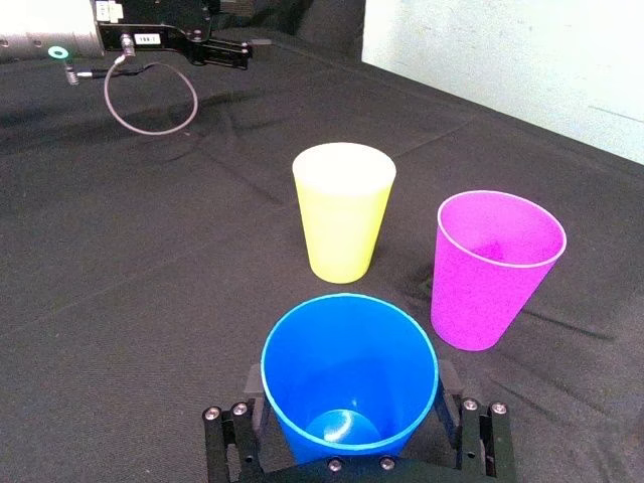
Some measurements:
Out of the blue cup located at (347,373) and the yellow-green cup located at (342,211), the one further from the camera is the yellow-green cup.
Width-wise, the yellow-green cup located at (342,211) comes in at 0.056 m.
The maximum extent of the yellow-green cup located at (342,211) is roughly 0.095 m.
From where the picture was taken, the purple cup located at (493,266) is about 0.185 m away.
